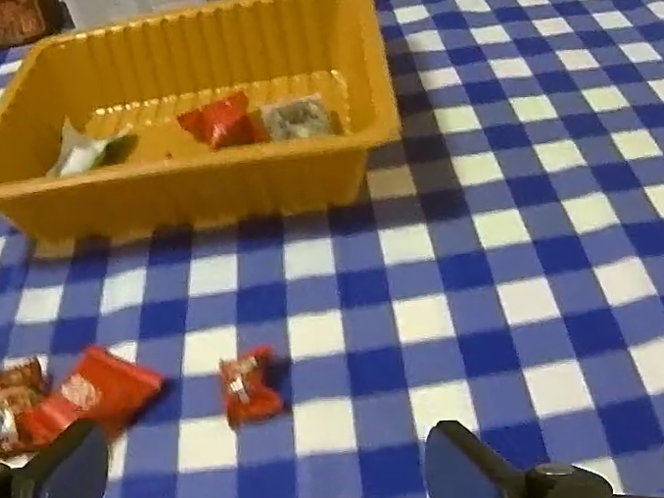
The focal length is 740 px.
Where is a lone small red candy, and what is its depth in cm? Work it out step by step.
Location: (250, 384)
Edge pixels: (244, 355), (256, 421)
Apparent size = √((256 - 244)² + (421 - 355)²) = 67 px
Actual size ≈ 3.1 cm
Depth = focal length × actual size / apparent size = 740 × 3.1 / 67 = 34.2 cm
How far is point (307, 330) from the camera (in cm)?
37.0
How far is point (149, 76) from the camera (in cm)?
56.1
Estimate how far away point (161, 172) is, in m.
0.390
